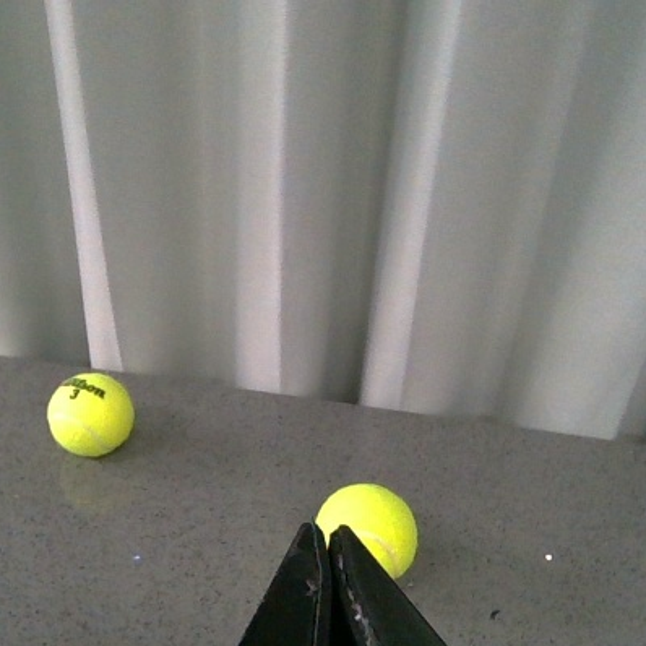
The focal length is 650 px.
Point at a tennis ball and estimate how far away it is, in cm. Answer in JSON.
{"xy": [372, 510], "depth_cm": 40.8}
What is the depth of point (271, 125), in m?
0.495
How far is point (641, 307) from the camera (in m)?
0.521
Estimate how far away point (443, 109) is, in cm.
45.9
